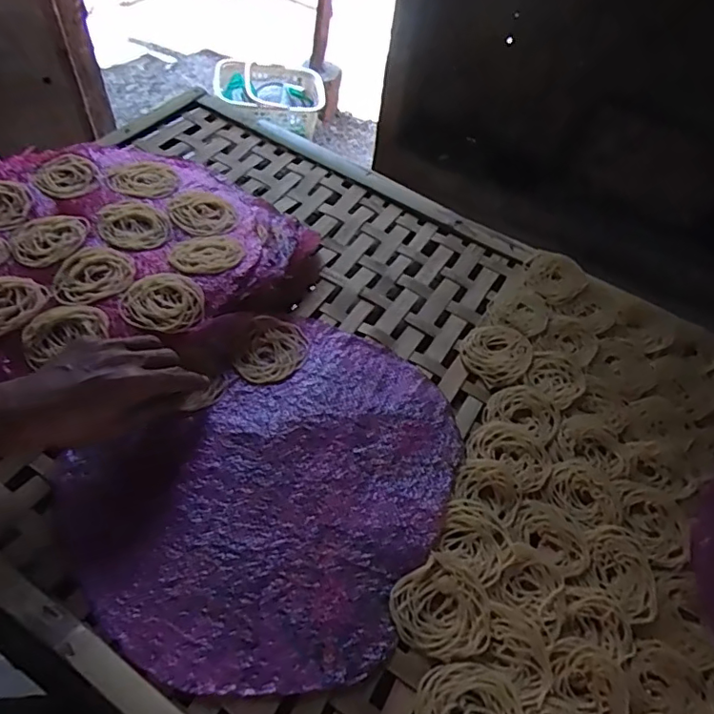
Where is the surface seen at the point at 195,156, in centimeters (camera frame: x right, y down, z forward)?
(-21.0, -26.1, 71.9)

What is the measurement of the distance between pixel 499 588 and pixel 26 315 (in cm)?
47.1

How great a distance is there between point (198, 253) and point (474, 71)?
0.62 meters

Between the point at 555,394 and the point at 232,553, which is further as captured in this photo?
the point at 555,394

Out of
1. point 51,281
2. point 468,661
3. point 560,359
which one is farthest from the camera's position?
point 560,359

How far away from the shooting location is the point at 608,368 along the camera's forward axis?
58.1 centimetres

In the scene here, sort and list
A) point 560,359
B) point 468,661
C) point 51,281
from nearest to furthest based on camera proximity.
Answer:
point 468,661 < point 51,281 < point 560,359

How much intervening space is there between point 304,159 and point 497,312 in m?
0.33

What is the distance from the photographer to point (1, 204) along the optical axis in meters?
0.57

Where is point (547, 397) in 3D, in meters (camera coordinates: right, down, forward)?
(0.192, 0.041, 0.555)

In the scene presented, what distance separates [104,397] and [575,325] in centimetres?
47.7

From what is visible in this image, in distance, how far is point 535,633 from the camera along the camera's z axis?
424 millimetres

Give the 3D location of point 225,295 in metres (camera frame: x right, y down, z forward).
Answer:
(-0.128, -0.059, 0.537)

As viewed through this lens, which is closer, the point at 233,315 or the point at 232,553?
the point at 232,553

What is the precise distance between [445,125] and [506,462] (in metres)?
0.68

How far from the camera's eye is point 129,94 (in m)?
2.13

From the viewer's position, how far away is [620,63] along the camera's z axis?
84.7 centimetres

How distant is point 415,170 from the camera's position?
1.03 m

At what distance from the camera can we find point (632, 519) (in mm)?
490

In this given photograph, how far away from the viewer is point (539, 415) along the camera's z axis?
0.55 metres

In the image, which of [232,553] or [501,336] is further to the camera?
[501,336]

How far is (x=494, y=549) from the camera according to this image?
18.14 inches

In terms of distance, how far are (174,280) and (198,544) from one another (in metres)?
0.24
